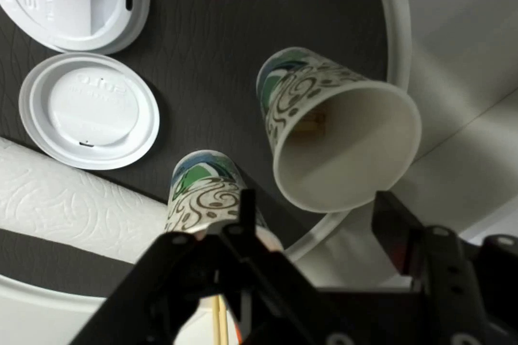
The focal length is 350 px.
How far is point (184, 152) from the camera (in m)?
0.31
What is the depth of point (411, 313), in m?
0.09
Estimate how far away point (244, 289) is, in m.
0.10
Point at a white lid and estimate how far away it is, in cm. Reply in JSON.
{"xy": [88, 108], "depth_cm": 26.7}
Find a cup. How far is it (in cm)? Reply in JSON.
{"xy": [208, 185], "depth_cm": 26.1}
